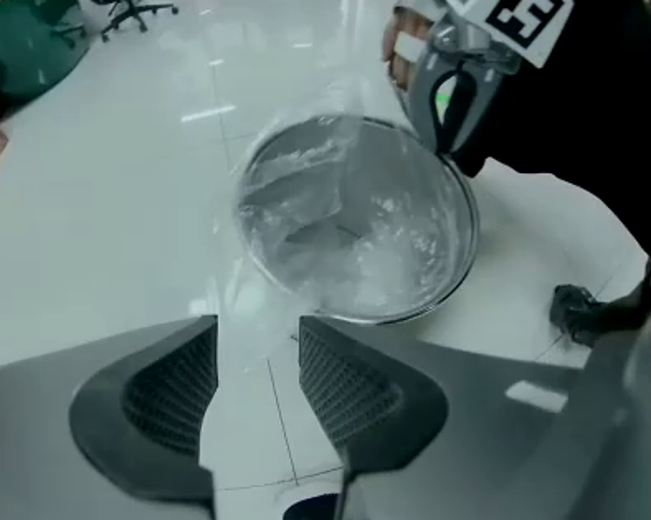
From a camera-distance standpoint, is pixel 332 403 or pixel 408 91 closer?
pixel 332 403

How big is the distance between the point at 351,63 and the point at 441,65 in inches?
37.38

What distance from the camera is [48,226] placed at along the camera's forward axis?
44.1 cm

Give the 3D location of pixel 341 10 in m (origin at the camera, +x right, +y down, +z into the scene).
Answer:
(0.225, -1.616, 1.179)

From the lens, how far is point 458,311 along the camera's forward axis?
1.779 feet

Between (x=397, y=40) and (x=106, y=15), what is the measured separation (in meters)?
2.636

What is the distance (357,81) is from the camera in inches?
31.69

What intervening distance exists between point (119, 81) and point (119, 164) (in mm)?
685

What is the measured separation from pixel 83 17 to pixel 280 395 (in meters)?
2.689

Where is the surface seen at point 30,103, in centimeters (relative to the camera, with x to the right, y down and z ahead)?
(-177.7, -88.3, 62.5)

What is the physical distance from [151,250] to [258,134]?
0.449m

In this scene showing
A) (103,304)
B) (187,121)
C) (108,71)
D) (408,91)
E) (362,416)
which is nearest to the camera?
(362,416)

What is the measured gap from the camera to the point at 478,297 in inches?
21.92

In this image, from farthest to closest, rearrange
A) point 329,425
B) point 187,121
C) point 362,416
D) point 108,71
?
1. point 108,71
2. point 187,121
3. point 329,425
4. point 362,416

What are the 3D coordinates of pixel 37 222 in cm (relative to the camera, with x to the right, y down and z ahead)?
(-86.5, -6.0, 43.7)

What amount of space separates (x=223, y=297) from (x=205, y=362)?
1.318 feet

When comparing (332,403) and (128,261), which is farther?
(128,261)

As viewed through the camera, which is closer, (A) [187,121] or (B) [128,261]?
(B) [128,261]

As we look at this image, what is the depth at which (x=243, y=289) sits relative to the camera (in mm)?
486

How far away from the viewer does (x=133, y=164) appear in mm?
557

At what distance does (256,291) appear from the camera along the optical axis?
0.490 meters

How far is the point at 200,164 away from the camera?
58.5 cm

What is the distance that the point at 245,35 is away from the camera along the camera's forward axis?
94.4 cm
